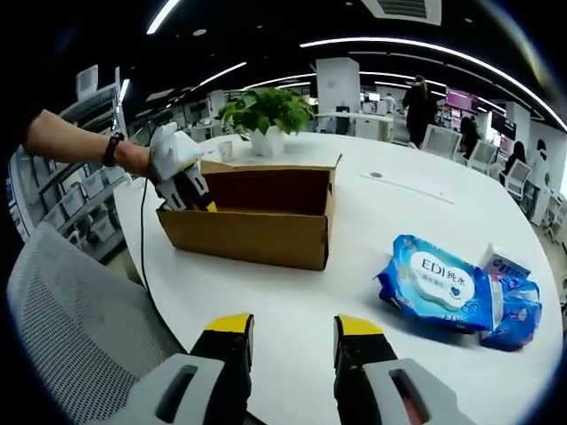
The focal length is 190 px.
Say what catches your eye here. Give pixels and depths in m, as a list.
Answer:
- table [417,204]: 0.363 m
- wipes [441,286]: 0.151 m

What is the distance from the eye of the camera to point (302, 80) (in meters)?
4.959

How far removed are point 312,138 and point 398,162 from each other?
1.845 ft

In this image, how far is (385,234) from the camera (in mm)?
294

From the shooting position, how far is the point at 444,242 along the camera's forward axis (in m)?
0.250

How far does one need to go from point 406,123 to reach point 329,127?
215.8 centimetres

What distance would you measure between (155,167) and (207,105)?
21.463 ft

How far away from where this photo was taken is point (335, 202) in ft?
1.305

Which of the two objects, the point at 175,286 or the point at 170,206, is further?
the point at 170,206

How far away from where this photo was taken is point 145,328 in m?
0.176

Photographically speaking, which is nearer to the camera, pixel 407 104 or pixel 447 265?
pixel 447 265

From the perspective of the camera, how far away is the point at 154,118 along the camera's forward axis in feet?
14.545

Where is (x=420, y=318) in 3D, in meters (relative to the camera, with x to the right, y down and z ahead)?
(0.144, 0.109, 0.136)

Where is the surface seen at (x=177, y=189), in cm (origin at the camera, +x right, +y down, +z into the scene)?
(-19.3, -4.6, 30.6)

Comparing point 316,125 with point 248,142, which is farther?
point 316,125

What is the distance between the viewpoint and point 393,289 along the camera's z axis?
16.6 centimetres

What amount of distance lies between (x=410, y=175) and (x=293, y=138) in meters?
0.742

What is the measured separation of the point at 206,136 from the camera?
16.953 feet
